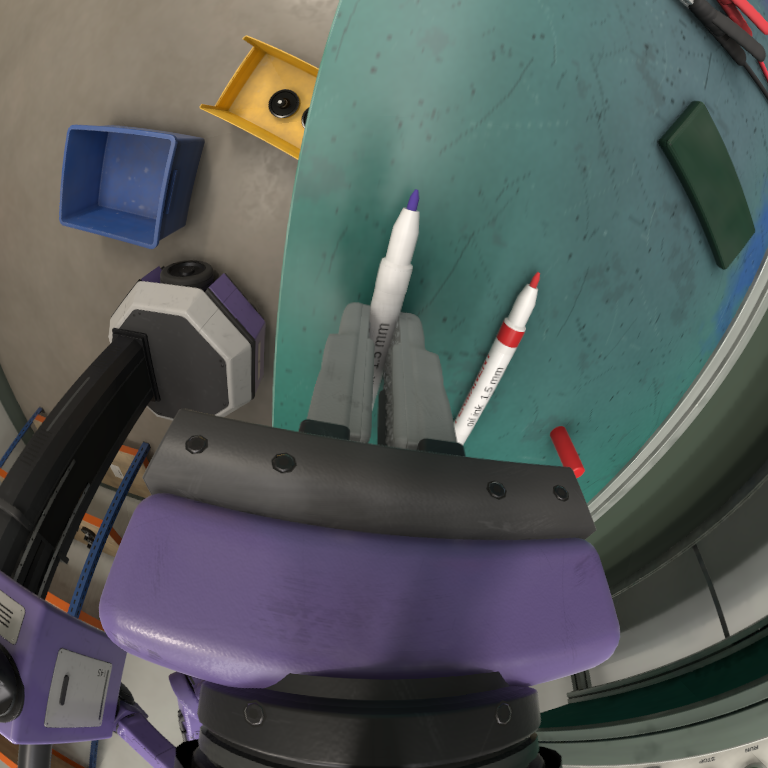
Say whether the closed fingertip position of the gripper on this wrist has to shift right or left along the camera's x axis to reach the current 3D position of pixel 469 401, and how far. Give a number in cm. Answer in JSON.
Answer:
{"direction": "right", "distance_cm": 5.3}

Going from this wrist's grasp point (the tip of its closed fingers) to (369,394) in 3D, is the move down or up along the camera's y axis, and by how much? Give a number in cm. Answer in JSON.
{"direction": "down", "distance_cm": 2.5}

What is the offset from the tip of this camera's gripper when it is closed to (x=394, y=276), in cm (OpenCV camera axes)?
(0.7, -1.8, -2.8)

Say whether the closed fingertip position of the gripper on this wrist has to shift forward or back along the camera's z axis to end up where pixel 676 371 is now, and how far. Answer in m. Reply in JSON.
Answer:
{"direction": "forward", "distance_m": 0.040}

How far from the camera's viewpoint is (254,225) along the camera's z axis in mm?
838

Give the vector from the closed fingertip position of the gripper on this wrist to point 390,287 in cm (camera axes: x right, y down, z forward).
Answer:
(0.5, -1.5, -2.5)

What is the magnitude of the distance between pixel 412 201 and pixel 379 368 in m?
0.07

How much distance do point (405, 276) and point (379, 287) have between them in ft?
0.04

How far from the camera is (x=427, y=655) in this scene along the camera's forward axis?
0.04m

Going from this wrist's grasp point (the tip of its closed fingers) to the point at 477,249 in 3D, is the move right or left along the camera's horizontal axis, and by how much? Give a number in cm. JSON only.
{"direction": "right", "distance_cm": 4.7}

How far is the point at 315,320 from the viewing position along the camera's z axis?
171 mm

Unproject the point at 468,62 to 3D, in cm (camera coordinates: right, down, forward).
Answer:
(3.5, -13.2, 9.3)

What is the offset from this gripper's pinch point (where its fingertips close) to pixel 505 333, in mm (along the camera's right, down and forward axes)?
(65, -4, 13)

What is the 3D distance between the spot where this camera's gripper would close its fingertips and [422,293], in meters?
0.03

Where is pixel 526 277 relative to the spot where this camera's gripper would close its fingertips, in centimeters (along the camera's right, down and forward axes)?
(7.4, -3.2, 0.3)

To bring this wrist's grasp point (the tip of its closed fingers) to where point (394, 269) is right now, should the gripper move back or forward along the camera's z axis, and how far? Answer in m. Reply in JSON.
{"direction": "back", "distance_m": 0.030}

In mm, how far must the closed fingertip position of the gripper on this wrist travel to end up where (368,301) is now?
23

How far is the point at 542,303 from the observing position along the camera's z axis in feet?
0.54

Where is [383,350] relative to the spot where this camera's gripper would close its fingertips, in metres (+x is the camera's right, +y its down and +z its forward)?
(0.003, 0.008, -0.006)
